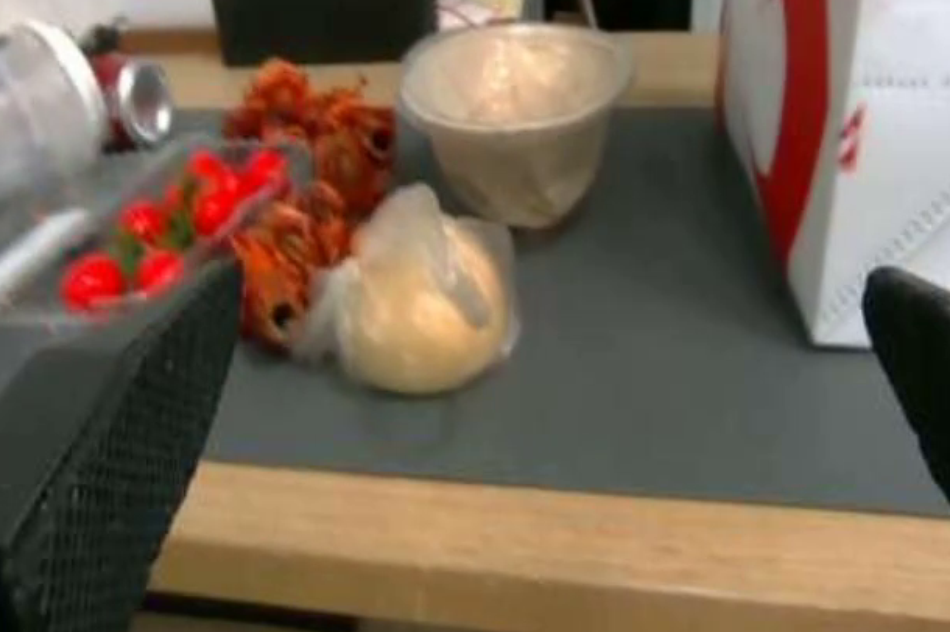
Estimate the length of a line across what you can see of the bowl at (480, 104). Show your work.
True size ≈ 13.7 cm
Edges: (402, 78), (603, 145)
Size in the image = sqrt((603 - 402)^2 + (145 - 78)^2) = 212 px
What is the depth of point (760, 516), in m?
0.265
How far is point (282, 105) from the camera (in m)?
0.598
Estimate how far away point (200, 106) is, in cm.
70.5
